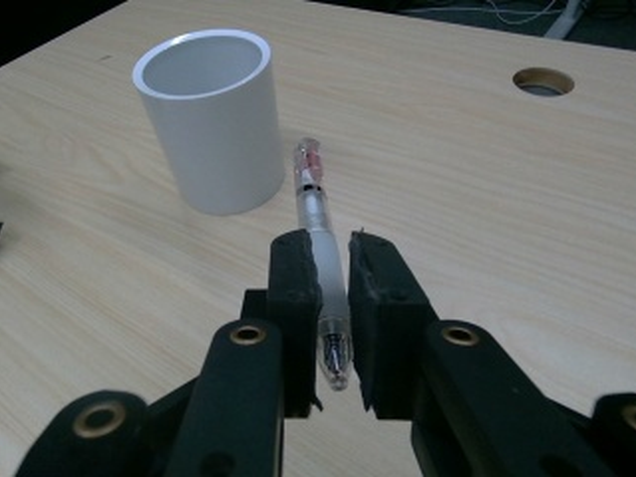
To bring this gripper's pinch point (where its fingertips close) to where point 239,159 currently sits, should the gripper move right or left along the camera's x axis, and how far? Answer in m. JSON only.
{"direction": "left", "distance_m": 0.052}

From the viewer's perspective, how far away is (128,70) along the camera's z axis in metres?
0.457

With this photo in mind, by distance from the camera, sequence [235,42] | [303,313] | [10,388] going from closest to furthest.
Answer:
1. [303,313]
2. [10,388]
3. [235,42]

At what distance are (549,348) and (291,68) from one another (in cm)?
34.3

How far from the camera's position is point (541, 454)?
0.050 m

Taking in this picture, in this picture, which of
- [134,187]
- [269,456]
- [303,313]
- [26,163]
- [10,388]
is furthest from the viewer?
[26,163]

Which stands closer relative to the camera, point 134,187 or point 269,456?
point 269,456

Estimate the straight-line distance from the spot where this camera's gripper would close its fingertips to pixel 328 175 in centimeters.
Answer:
22.0

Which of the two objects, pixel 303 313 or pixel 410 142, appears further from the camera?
pixel 410 142

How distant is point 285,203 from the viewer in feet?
1.015

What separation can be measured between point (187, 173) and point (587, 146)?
0.294 meters

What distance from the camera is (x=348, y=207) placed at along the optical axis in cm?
30.4

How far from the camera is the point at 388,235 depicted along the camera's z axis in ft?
0.937

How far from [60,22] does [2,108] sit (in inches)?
12.47

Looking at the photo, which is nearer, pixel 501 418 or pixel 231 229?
pixel 501 418

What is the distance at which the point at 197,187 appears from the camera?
287 mm

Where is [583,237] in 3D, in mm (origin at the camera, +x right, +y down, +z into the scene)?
(165, -1, 278)

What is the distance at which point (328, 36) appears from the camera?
0.480m

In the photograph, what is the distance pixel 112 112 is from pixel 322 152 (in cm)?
21.6

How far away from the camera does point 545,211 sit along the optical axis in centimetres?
29.4

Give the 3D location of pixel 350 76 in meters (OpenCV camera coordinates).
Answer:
(0.031, -0.157, 0.419)

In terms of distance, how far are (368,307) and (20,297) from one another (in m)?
0.274

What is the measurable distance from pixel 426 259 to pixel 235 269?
0.119m

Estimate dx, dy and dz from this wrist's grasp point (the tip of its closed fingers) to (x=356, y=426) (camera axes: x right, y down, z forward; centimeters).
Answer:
(1.7, 8.4, 9.6)

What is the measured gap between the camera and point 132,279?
27.1 cm

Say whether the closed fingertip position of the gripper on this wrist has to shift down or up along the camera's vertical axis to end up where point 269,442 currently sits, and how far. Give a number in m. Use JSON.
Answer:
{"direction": "down", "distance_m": 0.017}

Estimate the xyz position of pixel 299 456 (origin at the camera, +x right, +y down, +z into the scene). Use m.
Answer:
(-0.009, 0.101, 0.200)
